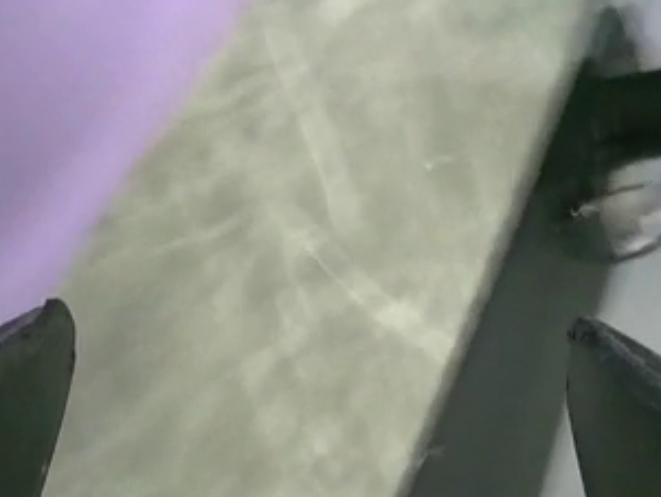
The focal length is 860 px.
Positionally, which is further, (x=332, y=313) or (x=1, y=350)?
(x=332, y=313)

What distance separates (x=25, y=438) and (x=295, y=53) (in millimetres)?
273

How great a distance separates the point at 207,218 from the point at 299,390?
0.282 feet

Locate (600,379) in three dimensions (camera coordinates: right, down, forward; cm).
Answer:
(4.1, 2.0, 13.0)

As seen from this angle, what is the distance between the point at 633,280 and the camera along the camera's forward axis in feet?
2.10

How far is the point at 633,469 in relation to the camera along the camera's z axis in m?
0.11

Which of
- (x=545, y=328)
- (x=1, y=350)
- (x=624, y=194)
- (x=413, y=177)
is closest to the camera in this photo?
(x=1, y=350)

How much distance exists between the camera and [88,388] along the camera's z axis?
0.29 meters

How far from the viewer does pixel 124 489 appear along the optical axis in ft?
0.98

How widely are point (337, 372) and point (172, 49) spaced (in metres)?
0.16

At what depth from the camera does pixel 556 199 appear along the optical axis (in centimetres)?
54.4

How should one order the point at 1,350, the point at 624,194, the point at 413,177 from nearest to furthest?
the point at 1,350 → the point at 413,177 → the point at 624,194

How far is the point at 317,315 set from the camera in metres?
0.38

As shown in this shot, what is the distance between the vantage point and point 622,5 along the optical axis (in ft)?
2.14

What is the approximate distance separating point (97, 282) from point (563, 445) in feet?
1.14

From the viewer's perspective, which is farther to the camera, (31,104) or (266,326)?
(266,326)

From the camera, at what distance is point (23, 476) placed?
129mm

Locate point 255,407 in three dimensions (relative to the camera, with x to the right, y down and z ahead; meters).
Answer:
(-0.030, 0.064, 0.347)

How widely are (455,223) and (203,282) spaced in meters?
0.18

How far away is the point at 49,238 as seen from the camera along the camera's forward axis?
259mm

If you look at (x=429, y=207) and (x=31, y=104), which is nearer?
(x=31, y=104)

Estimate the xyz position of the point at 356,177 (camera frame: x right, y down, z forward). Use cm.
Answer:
(1.3, -3.4, 40.3)

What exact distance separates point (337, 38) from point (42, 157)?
18.2 cm
